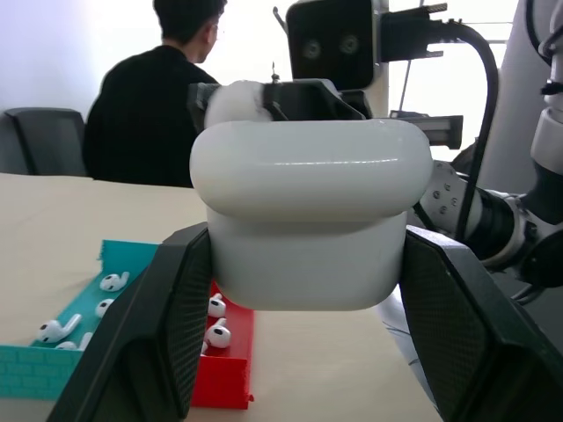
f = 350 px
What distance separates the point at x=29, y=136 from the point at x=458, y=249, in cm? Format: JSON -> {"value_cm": 126.4}
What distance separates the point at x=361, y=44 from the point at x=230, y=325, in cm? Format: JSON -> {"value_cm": 22.2}
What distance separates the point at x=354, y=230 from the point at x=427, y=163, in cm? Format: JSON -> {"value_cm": 2.2}
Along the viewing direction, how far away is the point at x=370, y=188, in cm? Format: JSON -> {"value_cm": 7.1}
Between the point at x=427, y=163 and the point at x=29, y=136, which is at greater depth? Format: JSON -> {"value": "point at x=29, y=136"}
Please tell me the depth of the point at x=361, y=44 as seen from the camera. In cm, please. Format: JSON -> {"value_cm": 15.6}
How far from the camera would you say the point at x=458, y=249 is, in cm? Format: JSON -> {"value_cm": 7.6}
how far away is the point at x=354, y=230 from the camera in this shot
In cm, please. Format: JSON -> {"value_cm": 8.1}
